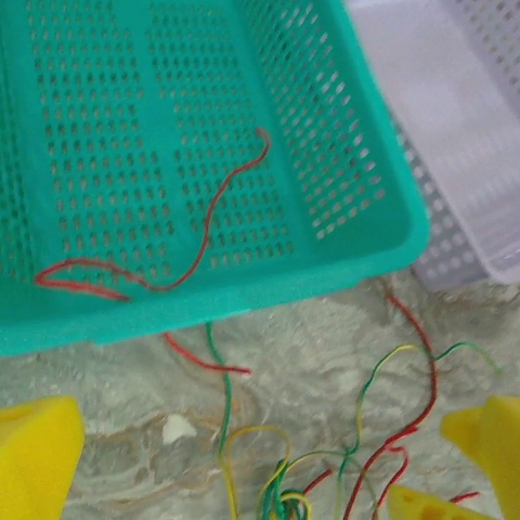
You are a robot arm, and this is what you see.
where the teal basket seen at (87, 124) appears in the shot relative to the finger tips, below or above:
above
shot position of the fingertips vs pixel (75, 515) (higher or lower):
higher
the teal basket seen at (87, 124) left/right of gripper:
left
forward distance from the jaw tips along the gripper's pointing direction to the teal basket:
27 cm
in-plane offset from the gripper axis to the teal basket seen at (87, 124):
15 cm left, 3 cm up
